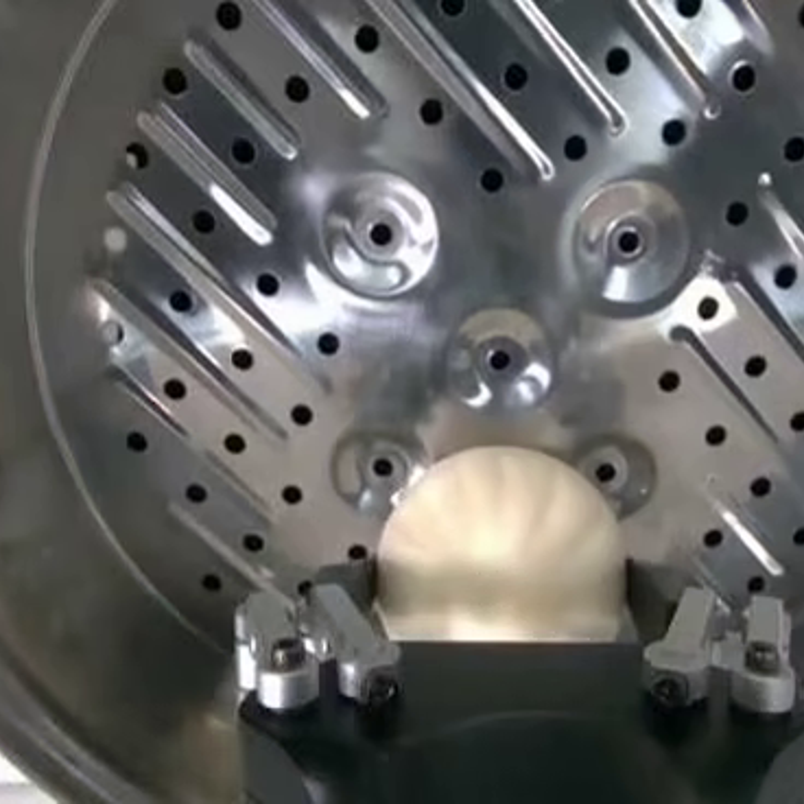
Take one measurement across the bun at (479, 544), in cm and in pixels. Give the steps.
Physical size ≈ 7.8 cm
Endpoints: (381, 544), (621, 544)
Size in the image = 621 - 381 = 240 px
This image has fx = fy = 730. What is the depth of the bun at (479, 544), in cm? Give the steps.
Distance from the camera = focal length · physical size / size in the image = 730 · 7.8 / 240 = 23.7 cm
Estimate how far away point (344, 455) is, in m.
0.23
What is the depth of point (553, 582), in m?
0.23
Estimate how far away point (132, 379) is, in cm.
22.5
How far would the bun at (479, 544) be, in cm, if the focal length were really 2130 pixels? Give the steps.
Distance from the camera = focal length · physical size / size in the image = 2130 · 7.8 / 240 = 69.2 cm
